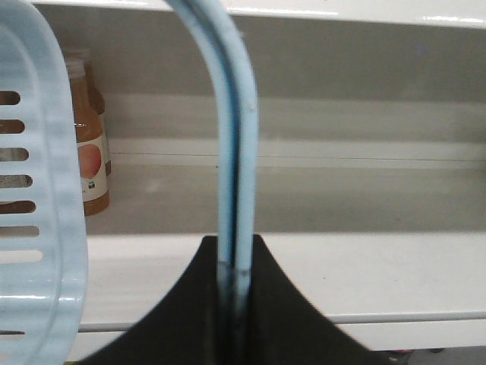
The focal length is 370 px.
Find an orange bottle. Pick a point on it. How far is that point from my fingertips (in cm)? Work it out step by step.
Where the fingertips would meet: at (236, 260), depth ≈ 12.0 cm
Orange bottle: at (86, 119), depth ≈ 51.2 cm
Ahead = object depth - fingertip depth = 51.2 - 12.0 = 39.2 cm
Right of the fingertips ≈ -20.3 cm
Down from the fingertips ≈ -9.5 cm
Total distance = √(ahead² + right² + down²) = √(39.2² + (-20.3)² + (-9.5)²) = 45.2 cm
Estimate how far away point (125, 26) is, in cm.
56.0
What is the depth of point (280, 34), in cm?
55.7
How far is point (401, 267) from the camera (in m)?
0.441
